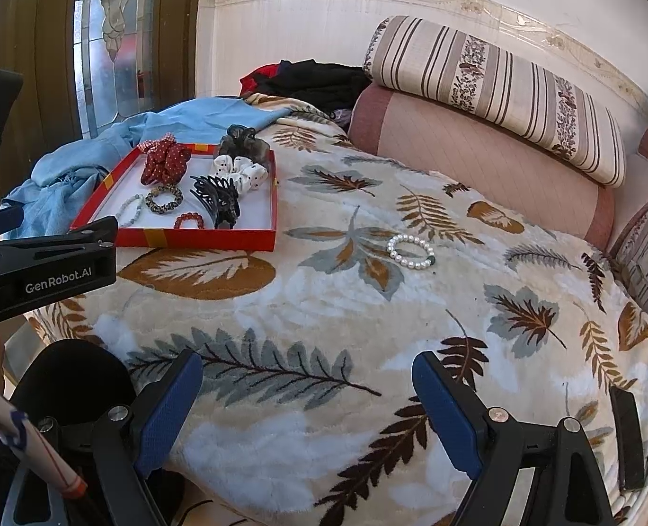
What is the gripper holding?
Nothing
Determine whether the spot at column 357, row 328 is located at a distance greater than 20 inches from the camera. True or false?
False
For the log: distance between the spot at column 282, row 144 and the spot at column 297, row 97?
11.3 inches
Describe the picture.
Open gripper jaws face a bed with a leaf-patterned cover, where a white beaded bracelet lies near a red-edged tray of hair accessories and bracelets, with a blue cloth and striped cushions behind.
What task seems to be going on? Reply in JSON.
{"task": "putting bracelets and hair accessories into a tray"}
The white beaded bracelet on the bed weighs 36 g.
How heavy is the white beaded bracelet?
The white beaded bracelet weighs 36 g.
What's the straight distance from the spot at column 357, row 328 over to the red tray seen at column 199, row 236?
7.6 inches
